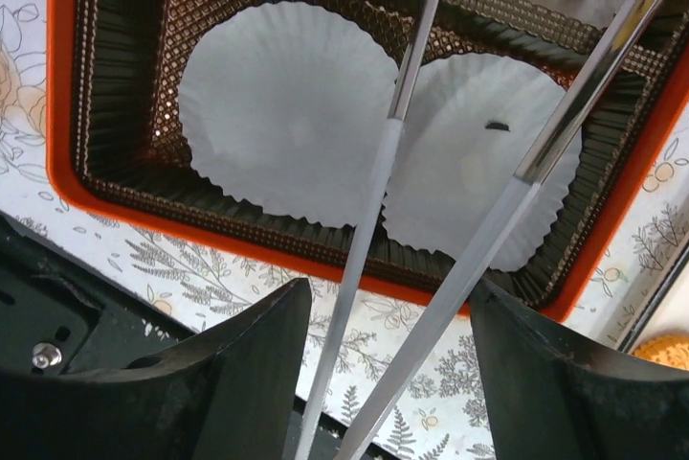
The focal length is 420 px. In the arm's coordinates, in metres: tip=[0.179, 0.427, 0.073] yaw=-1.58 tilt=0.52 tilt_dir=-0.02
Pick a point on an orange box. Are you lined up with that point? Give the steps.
Orange box: pixel (201, 231)
Going straight down, the gripper lands at: (388, 259)
Offset right in the image ≈ -0.071 m
Offset up in the image ≈ 0.015 m
Image right, in the arm's axes = (cos(yaw), sin(yaw)) = (cos(-1.58), sin(-1.58)) = (-0.009, -1.000)
Image up, in the arm's axes = (-sin(yaw), cos(yaw)) = (1.000, -0.009)
Move = offset right · image right + offset up · image up = -0.071 · (-0.009, -1.000) + 0.015 · (1.000, -0.009) = (0.016, 0.071) m
Goal = tip + move = (0.179, 0.427) + (0.016, 0.071) = (0.195, 0.498) m
Length of the move = √(0.016² + 0.071²) = 0.073 m
Lined up (within 0.02 m)? 0.073 ≥ 0.02, so no
